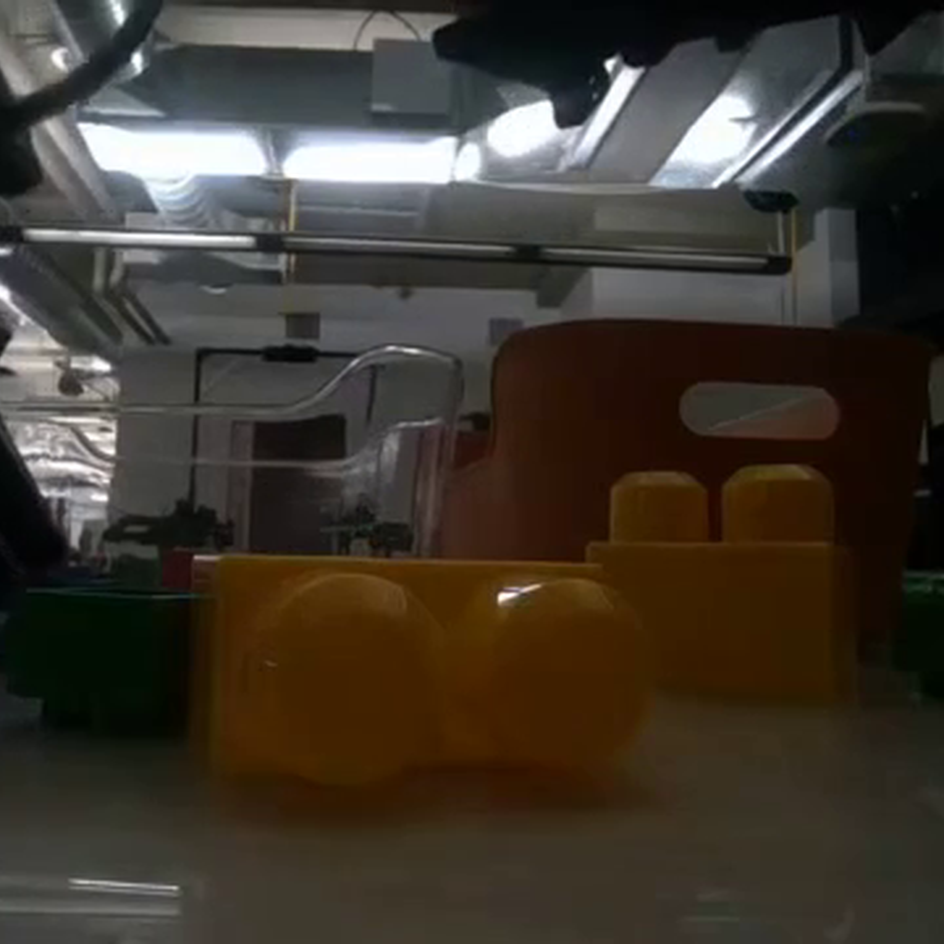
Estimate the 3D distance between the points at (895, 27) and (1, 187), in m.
0.392
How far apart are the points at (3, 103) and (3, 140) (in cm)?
2.0
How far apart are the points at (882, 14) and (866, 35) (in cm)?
1.2
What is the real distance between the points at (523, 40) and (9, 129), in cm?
27.0
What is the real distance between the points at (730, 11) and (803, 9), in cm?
4.0
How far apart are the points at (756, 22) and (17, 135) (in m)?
0.332
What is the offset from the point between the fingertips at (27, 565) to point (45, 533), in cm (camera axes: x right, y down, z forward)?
-0.3, -0.7, 2.1
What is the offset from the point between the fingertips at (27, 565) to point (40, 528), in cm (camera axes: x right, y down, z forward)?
-0.4, -0.9, 2.1
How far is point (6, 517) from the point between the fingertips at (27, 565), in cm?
2.7
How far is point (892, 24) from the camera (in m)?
0.388
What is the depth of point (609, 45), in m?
0.406
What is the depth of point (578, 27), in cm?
41.2
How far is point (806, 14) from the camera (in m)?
0.390
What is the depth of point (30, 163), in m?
0.238
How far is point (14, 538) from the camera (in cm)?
25.2
